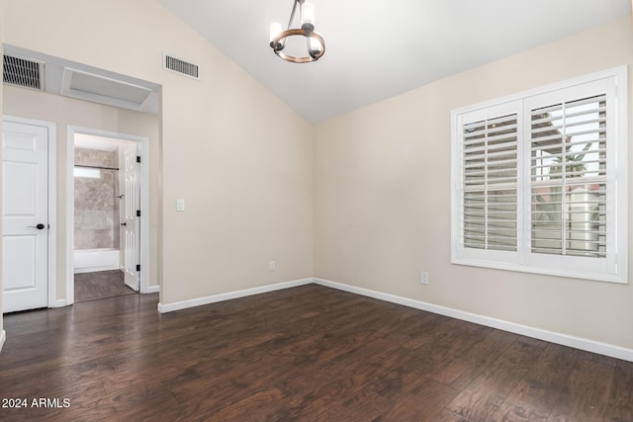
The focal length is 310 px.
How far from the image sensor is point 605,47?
2.44m

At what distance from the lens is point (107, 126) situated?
4047 millimetres

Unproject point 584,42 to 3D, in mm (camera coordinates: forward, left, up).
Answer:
(2531, -2216, 1401)

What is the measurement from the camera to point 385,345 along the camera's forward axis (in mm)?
2613

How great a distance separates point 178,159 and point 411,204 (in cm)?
282

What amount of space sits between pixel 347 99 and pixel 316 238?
2.19 meters

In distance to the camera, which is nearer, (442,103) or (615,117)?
(615,117)

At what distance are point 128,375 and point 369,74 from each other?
373cm

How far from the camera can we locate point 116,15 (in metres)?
3.13

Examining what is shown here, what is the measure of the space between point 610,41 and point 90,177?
8700mm

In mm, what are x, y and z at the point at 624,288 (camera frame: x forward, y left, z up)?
(2338, -2357, -590)

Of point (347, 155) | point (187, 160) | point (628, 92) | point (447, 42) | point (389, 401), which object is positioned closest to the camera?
point (389, 401)

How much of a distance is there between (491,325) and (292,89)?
3775 mm

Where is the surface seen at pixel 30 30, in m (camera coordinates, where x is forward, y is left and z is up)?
(2.70, 2.53, 1.60)

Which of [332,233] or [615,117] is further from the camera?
[332,233]

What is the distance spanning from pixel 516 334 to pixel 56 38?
199 inches

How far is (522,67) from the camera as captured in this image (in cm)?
285

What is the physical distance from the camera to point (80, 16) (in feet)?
9.62

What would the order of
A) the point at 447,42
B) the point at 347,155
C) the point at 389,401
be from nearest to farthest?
the point at 389,401 < the point at 447,42 < the point at 347,155

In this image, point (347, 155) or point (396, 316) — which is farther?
point (347, 155)

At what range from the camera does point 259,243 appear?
4.39m

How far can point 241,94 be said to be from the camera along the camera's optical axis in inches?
165

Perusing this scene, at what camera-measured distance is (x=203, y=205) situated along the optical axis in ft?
12.5
